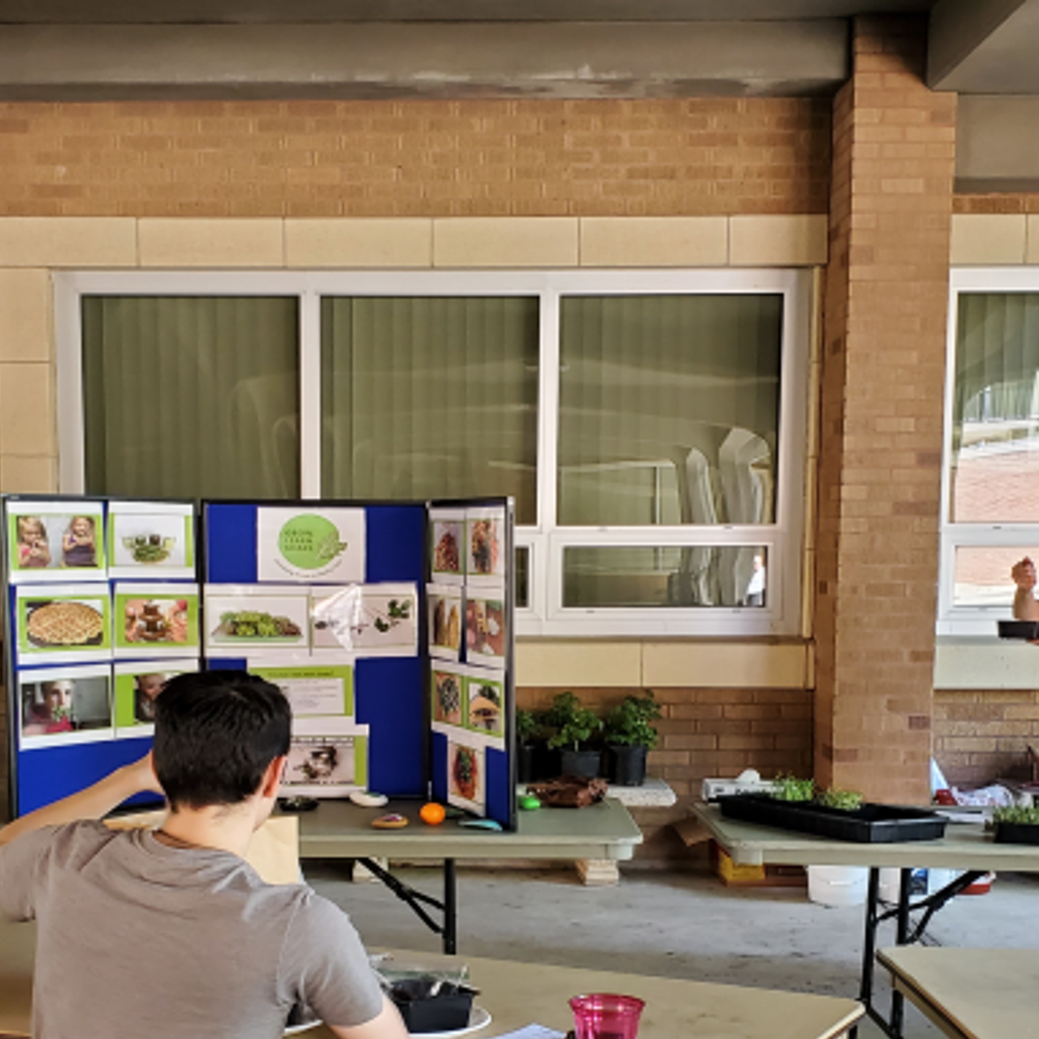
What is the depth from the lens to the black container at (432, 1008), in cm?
270.3
